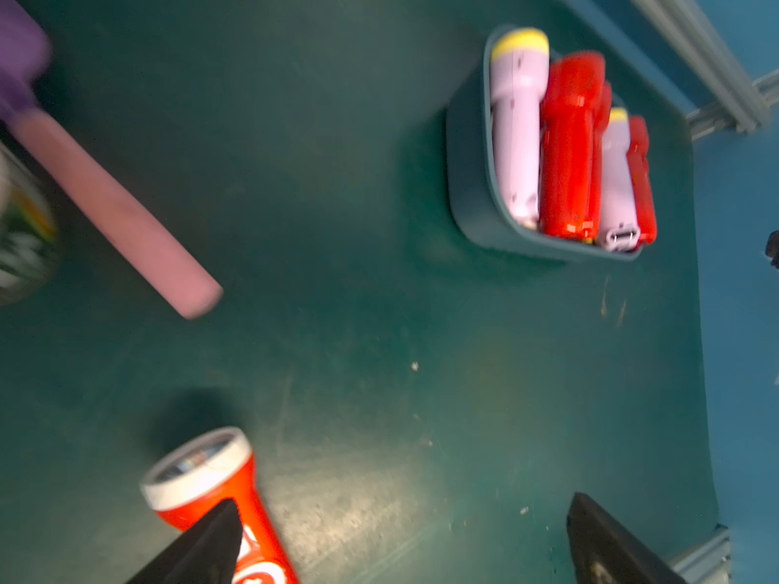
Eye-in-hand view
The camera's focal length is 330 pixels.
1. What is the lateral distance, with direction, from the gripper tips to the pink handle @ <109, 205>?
Looks like 0.144 meters left.
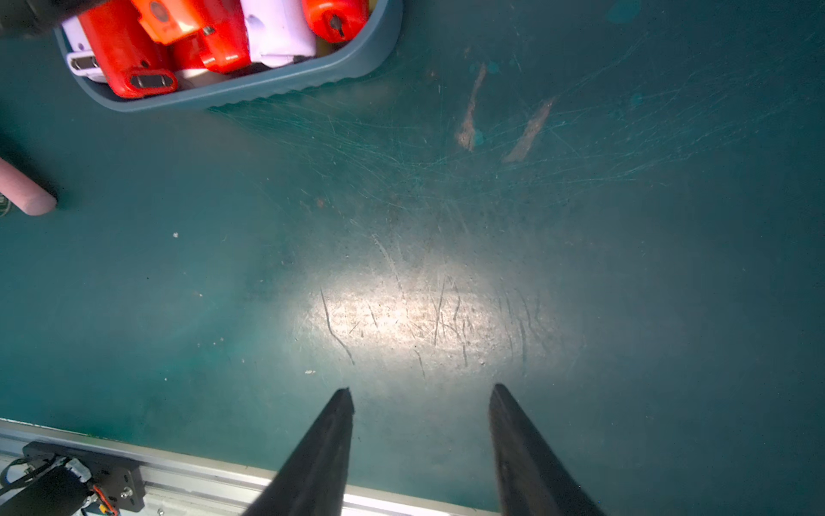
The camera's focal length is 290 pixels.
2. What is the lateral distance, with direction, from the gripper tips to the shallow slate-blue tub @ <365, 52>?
Looks like 0.033 meters left.
